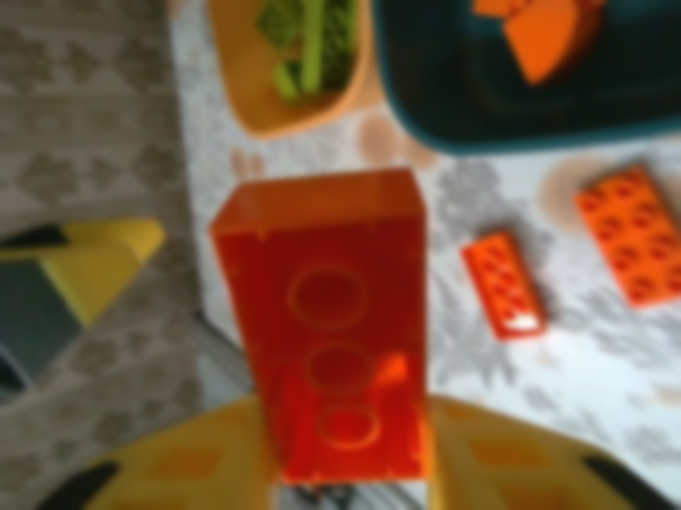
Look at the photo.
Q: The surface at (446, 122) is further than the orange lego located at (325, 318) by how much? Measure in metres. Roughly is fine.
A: Relative to the orange lego located at (325, 318), the surface at (446, 122) is further back by 0.14 m.
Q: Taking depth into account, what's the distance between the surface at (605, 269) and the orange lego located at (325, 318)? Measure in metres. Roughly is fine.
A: distance from the surface at (605, 269) to the orange lego located at (325, 318) is roughly 0.20 m
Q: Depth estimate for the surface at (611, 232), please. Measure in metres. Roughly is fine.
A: The surface at (611, 232) appears at a camera distance of 0.20 m.
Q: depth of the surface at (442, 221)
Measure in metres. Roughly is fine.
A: The estimated depth of the surface at (442, 221) from the camera is 0.29 m.
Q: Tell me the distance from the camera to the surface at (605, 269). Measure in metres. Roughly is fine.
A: The depth of the surface at (605, 269) is 0.22 m.
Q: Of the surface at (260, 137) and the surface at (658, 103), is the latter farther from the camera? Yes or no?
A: no
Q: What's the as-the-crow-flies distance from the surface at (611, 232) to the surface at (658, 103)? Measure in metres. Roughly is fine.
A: The real-world distance between the surface at (611, 232) and the surface at (658, 103) is approximately 0.06 m.
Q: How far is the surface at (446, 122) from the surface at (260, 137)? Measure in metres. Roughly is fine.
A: A string stretched from the surface at (446, 122) to the surface at (260, 137) would measure 0.15 m.
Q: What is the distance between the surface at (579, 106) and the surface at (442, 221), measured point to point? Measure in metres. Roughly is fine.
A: Between the surface at (579, 106) and the surface at (442, 221), the distance is 0.11 m.
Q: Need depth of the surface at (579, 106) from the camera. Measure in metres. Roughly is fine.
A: The distance from the camera to the surface at (579, 106) is 0.20 m.
